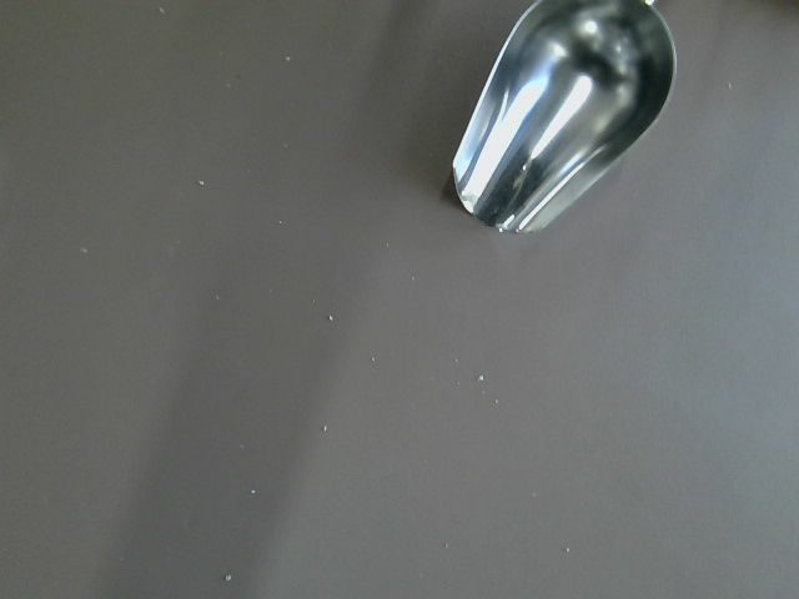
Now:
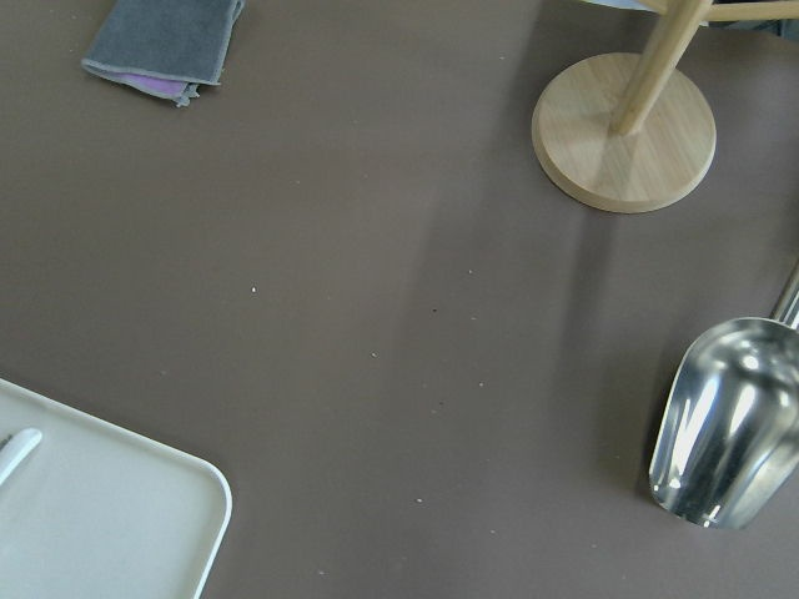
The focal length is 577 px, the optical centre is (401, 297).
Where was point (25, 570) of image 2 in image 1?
out of view
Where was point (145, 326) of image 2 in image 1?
out of view
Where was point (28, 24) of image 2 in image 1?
out of view
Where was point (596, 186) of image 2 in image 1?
out of view
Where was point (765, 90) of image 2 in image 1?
out of view
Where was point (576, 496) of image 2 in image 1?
[379, 192]
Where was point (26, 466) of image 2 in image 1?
out of view
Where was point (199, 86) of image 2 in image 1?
out of view
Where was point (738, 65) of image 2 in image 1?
out of view
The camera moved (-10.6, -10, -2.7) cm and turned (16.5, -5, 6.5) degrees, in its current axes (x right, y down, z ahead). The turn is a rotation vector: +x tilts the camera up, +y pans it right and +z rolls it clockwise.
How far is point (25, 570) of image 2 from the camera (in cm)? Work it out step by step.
Same point in image 1: out of view, so can't triangulate
Estimated depth ≈ 42.0 cm
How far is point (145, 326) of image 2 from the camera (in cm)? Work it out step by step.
Same point in image 1: out of view, so can't triangulate
Estimated depth ≈ 47.2 cm
